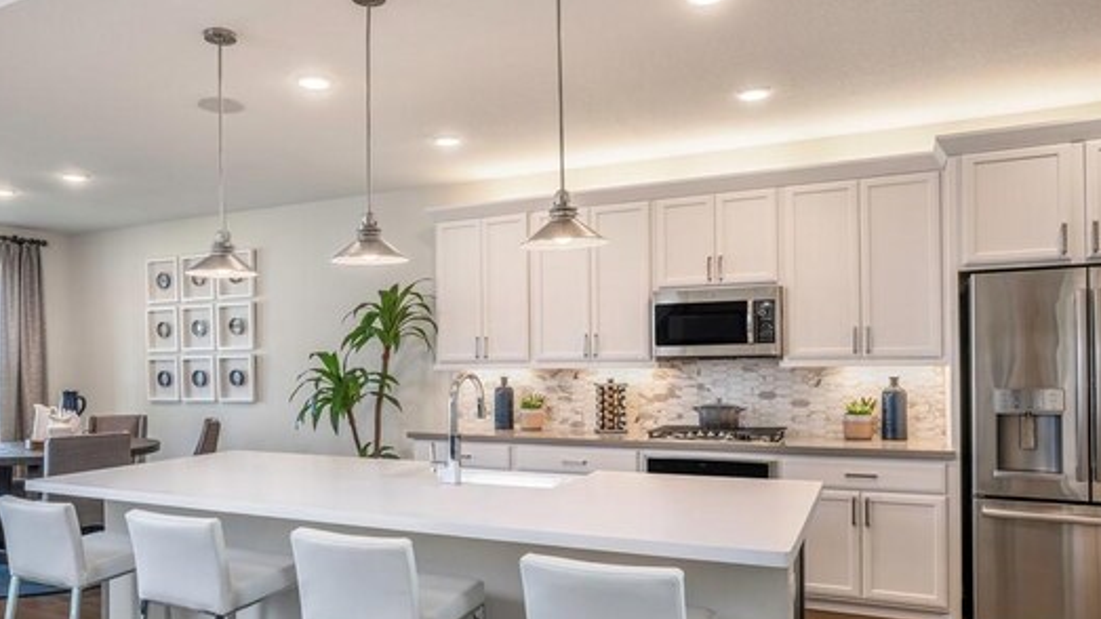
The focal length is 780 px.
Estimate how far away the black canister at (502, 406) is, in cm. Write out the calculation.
Opposite edges: (503, 376), (503, 431)
Physical size ≈ 37.6 cm
Size in the image = 431 − 376 = 55 px
Distance from the camera = focal length × physical size ÷ size in the image = 780 × 37.6 ÷ 55 = 533.2 cm
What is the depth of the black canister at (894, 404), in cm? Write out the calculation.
Opposite edges: (894, 376), (894, 441)
Physical size ≈ 35.9 cm
Size in the image = 441 − 376 = 65 px
Distance from the camera = focal length × physical size ÷ size in the image = 780 × 35.9 ÷ 65 = 430.8 cm
